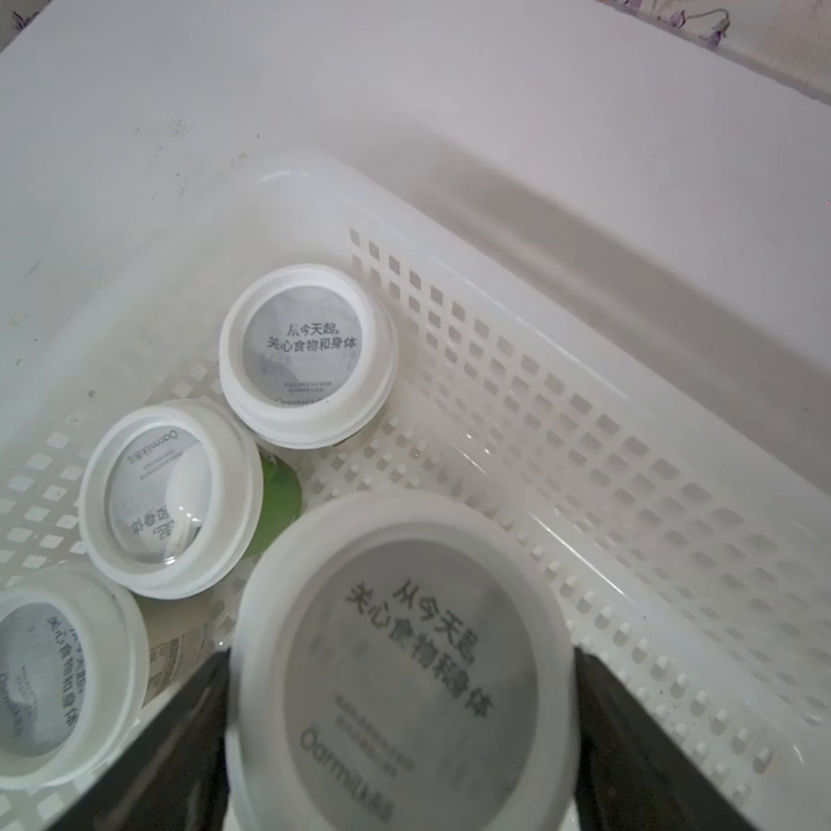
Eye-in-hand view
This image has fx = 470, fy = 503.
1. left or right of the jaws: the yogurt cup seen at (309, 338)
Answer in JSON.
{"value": "left"}
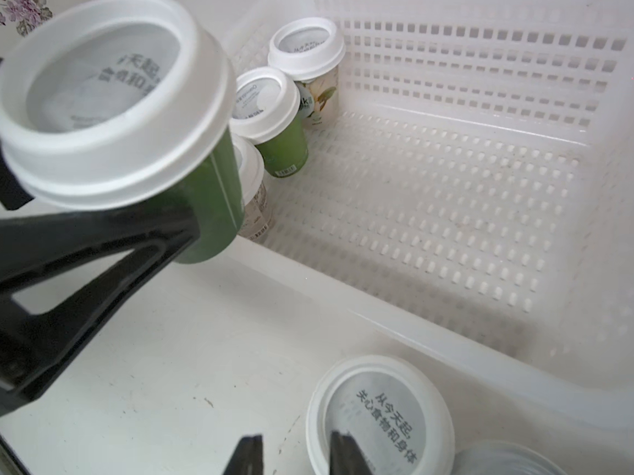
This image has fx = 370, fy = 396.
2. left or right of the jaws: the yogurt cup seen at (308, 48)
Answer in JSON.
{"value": "right"}
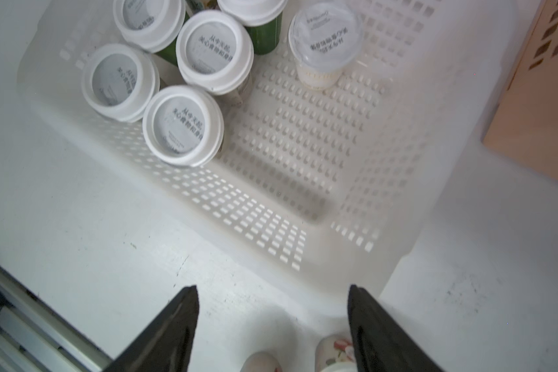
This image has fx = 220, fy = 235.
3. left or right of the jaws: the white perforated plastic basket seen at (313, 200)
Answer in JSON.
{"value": "right"}
